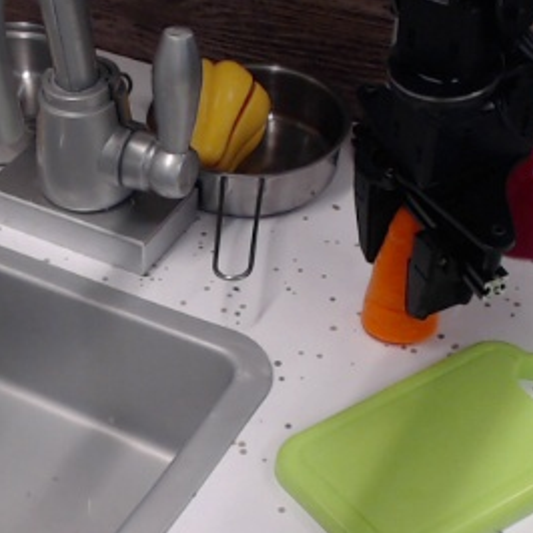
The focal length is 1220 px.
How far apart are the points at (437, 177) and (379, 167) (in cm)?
4.1
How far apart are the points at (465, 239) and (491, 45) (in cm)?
7.2
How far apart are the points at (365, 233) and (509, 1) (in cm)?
13.8
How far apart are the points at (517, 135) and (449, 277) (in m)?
0.057
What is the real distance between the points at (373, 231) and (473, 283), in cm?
6.8
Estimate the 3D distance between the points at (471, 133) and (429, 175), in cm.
2.1
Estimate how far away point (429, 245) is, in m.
0.456
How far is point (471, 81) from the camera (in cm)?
41.7
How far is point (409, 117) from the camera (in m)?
0.443
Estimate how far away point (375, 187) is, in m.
0.491
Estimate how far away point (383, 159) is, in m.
0.486
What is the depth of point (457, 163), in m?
0.448
